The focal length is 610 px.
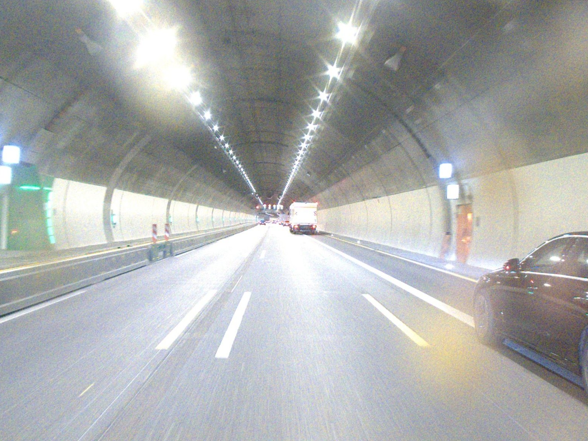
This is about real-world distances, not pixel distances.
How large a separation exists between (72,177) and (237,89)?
378 inches

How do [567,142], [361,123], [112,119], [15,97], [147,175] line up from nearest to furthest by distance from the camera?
[567,142]
[15,97]
[112,119]
[361,123]
[147,175]

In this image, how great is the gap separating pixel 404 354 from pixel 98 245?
27291 millimetres

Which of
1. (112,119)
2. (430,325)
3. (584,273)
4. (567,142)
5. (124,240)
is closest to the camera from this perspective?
(584,273)

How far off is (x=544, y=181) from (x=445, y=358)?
10.8 m

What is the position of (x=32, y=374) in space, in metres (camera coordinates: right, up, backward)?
(-2.59, -1.45, -6.09)

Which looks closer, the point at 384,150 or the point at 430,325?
the point at 430,325

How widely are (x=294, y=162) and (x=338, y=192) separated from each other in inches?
328

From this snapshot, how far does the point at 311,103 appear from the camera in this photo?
109 ft

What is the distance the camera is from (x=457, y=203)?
79.8 ft

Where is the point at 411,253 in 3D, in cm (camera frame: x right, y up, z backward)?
(564, -150, -2948)

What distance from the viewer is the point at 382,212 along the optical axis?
4163 centimetres

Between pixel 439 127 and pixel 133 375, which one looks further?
pixel 439 127

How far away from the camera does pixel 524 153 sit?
17.0m

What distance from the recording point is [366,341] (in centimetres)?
793

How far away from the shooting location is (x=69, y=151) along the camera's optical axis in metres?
26.0

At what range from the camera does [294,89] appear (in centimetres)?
3124

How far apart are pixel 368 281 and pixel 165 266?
7.18 m

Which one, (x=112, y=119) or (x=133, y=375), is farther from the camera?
(x=112, y=119)

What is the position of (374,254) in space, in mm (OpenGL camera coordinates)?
(3777, -1532, -28998)

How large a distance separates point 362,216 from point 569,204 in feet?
120

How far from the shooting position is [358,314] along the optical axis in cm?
1029

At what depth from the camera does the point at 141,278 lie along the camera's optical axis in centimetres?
1608
